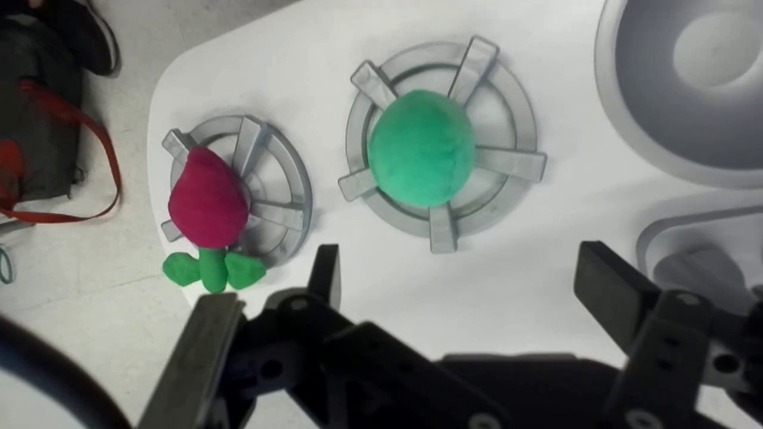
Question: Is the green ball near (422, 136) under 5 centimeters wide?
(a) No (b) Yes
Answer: a

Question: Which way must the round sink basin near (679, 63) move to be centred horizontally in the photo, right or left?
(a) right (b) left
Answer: b

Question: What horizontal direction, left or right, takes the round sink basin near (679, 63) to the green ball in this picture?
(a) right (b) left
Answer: b

